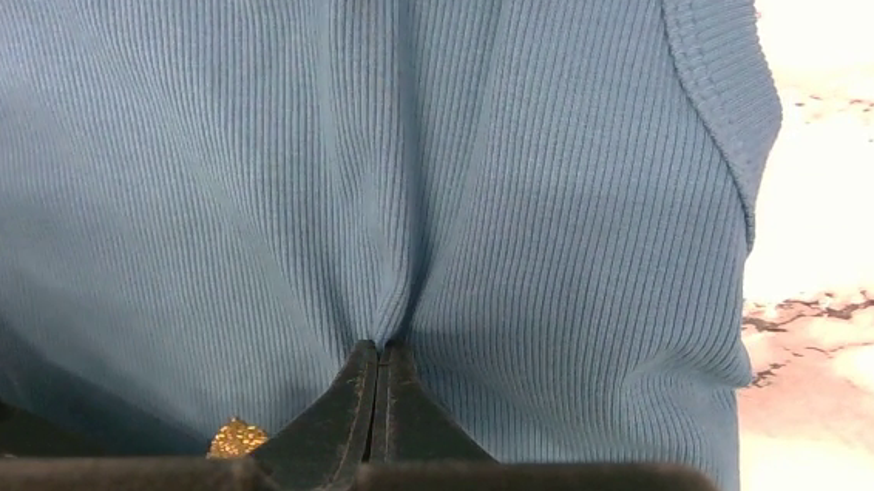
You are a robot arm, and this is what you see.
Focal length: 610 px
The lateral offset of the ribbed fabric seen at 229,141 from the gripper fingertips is 0.03 meters to the left.
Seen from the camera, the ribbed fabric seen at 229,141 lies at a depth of 0.14 meters.
